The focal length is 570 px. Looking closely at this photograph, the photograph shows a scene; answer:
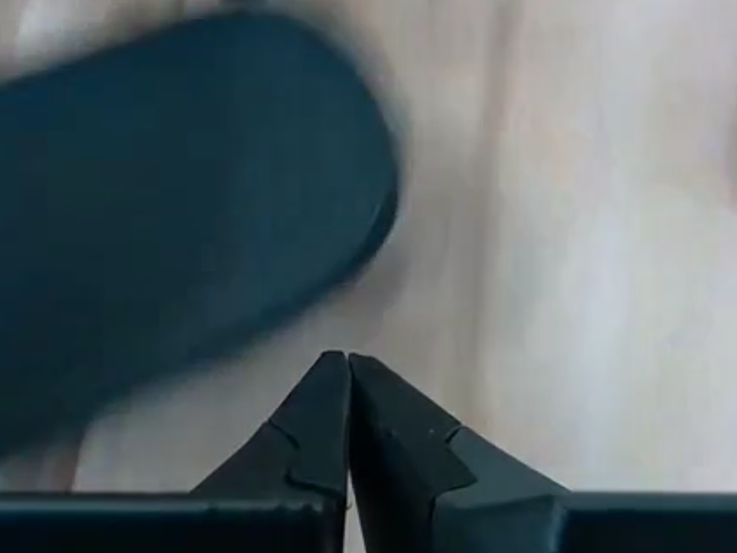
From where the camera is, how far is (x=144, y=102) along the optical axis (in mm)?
145

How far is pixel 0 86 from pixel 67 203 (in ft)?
0.127

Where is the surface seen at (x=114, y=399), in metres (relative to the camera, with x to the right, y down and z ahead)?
(-0.063, 0.031, 0.133)

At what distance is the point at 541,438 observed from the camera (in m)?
0.152

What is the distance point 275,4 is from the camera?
16.1cm

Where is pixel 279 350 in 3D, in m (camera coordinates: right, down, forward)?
(-0.024, 0.019, 0.146)

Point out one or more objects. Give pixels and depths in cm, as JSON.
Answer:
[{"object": "slide", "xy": [56, 226], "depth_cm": 13.5}]

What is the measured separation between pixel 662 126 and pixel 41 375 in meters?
0.183

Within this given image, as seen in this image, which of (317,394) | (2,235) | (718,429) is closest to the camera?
(317,394)

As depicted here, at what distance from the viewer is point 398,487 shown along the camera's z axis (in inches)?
2.78

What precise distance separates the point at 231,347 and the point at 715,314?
132 millimetres

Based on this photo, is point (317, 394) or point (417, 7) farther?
point (417, 7)

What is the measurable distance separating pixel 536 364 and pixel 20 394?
0.431 feet

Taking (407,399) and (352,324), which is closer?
(407,399)

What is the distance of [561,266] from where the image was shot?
16.2cm

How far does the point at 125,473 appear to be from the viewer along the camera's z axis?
134 mm

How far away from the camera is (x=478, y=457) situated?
0.067 meters

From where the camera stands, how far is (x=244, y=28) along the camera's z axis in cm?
15.4
